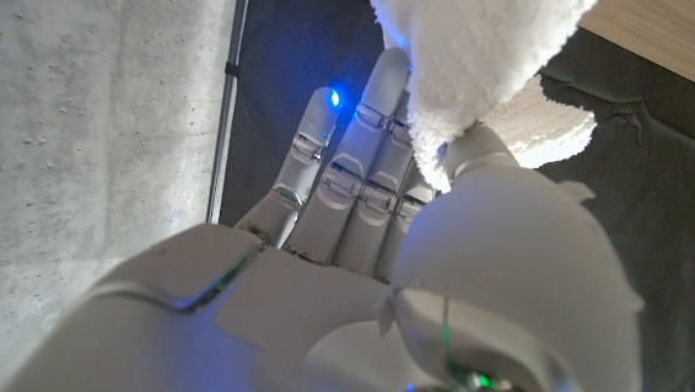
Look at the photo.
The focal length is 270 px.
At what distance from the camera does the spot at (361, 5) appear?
53.8 cm
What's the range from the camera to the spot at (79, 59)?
46.2 cm
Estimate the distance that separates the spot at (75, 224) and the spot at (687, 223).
113.9 cm
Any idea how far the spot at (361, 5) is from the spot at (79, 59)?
47.3 cm
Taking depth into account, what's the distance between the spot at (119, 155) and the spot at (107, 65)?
15.4 cm
